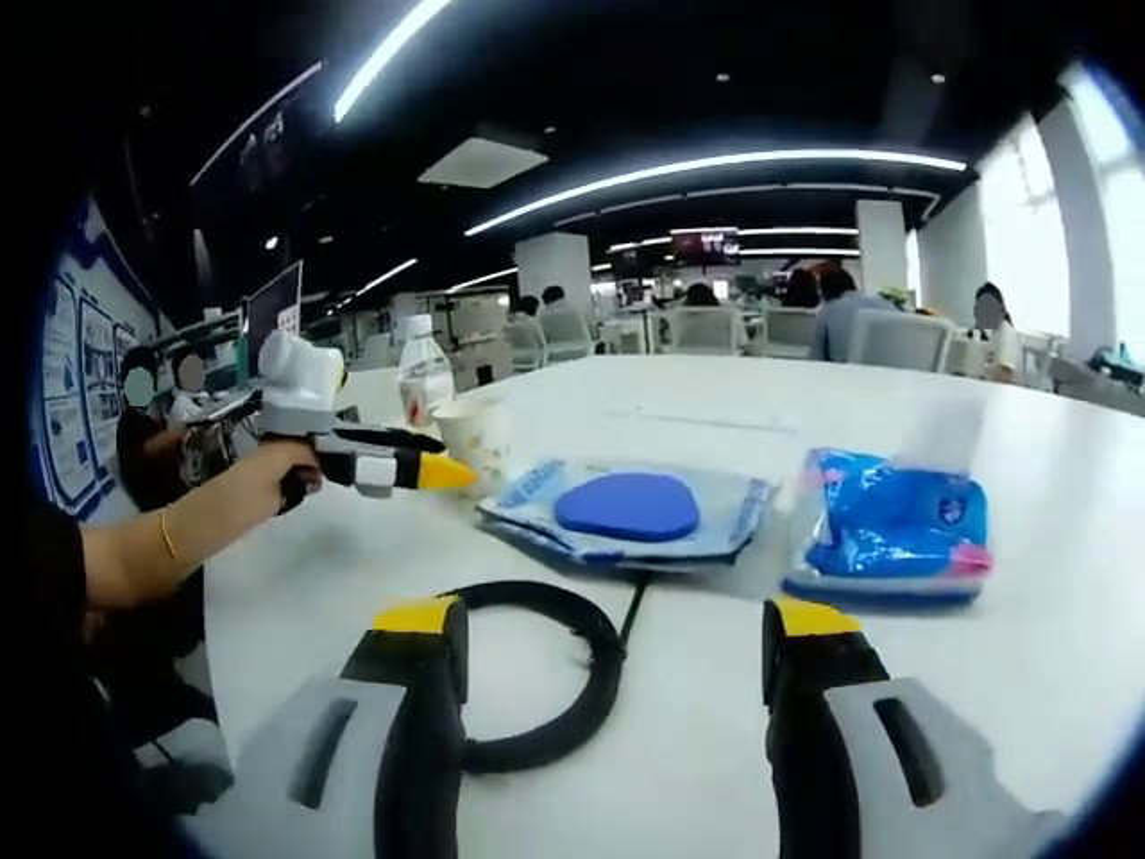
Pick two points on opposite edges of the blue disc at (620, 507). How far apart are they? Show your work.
Physical size ≈ 10.6 cm
Edge pixels: (555, 507), (696, 507)
Apparent size = 696 - 555 = 141 px
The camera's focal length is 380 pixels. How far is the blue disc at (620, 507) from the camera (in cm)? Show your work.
Distance from the camera = focal length * physical size / apparent size = 380 * 10.6 / 141 = 28.6 cm
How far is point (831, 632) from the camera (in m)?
0.077
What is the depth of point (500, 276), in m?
5.510
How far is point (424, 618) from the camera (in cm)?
8.8
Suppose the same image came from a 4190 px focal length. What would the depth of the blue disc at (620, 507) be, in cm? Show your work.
Distance from the camera = focal length * physical size / apparent size = 4190 * 10.6 / 141 = 315.0 cm
